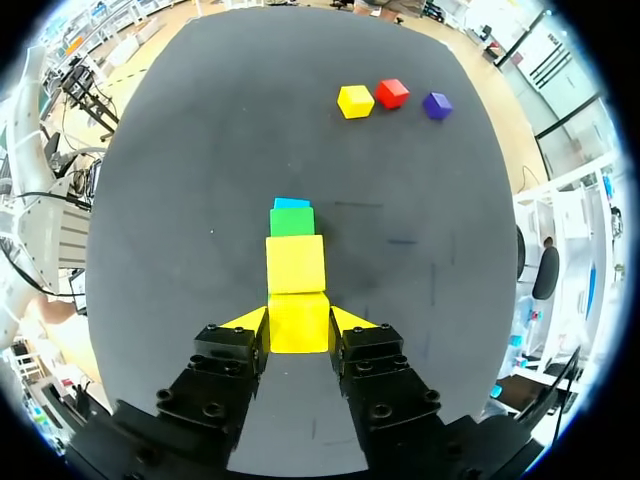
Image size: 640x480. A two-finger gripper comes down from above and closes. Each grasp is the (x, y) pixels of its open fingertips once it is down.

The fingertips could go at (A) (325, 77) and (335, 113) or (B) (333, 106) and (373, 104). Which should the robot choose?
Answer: B

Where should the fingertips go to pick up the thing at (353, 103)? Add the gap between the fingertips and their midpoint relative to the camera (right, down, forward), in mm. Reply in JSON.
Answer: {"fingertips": [[340, 85], [368, 127]], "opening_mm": 73, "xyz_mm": [56, -156, 219]}

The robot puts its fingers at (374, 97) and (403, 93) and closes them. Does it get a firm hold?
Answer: Yes

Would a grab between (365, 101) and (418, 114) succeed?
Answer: No

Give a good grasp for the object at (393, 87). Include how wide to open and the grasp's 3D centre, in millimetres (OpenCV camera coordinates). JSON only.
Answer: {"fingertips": [[375, 79], [407, 116]], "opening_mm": 74, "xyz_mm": [114, -184, 226]}

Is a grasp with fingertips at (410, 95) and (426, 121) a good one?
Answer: No

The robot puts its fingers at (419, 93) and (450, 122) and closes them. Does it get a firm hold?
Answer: Yes

